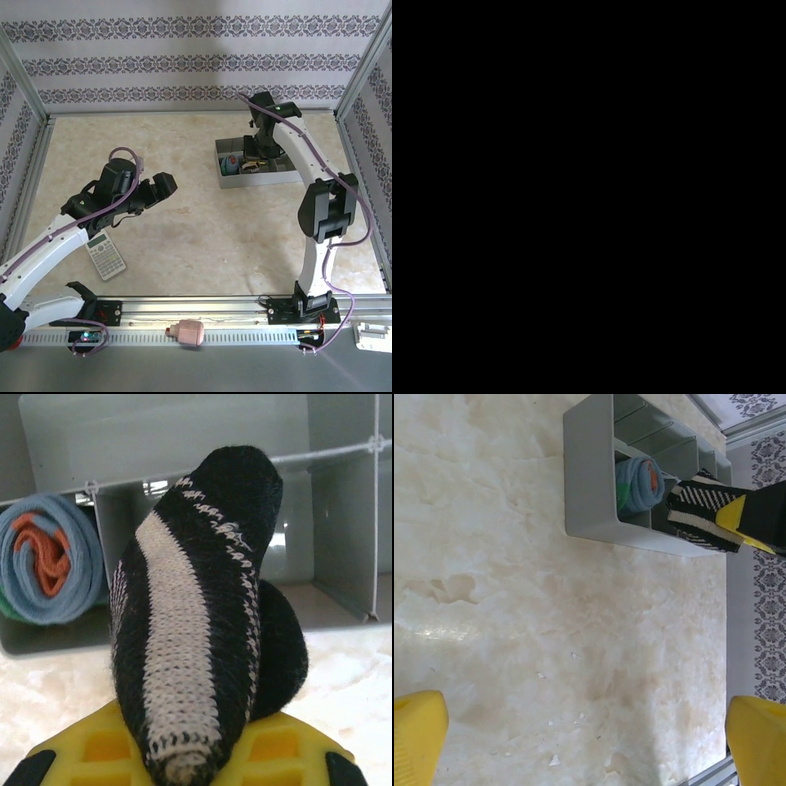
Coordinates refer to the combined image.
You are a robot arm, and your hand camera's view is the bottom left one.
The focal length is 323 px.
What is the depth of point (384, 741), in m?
0.25
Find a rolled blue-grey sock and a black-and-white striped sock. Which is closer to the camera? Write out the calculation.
Rolled blue-grey sock: pixel (43, 569), depth ≈ 13.7 cm
Black-and-white striped sock: pixel (193, 639), depth ≈ 7.0 cm
Compare the depths: 7.0 < 13.7
Closer: black-and-white striped sock
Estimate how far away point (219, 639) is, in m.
0.07
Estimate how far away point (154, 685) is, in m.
0.07
